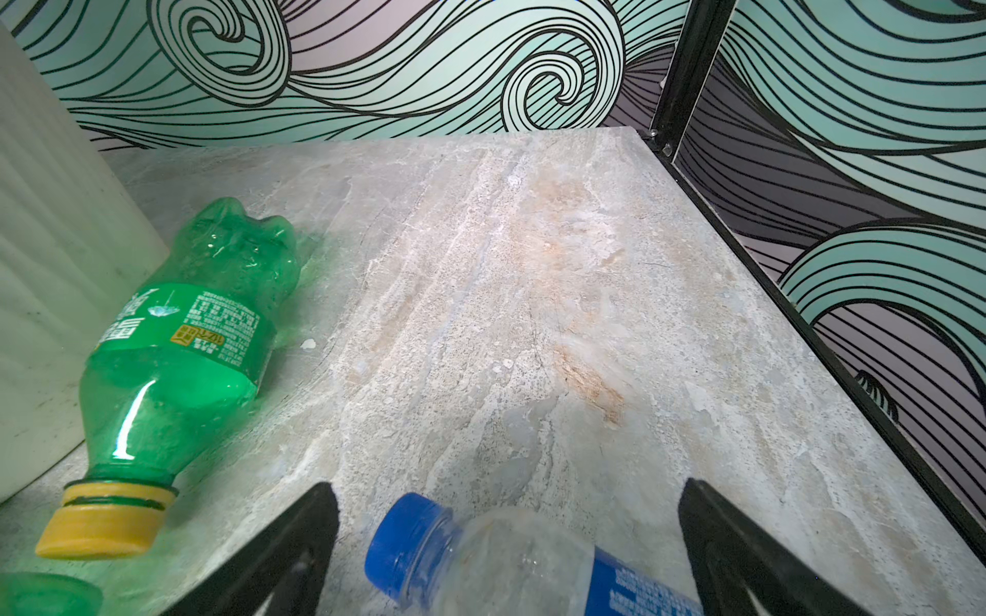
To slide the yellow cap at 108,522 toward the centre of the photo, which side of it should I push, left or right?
left
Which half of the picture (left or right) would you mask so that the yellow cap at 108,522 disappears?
left
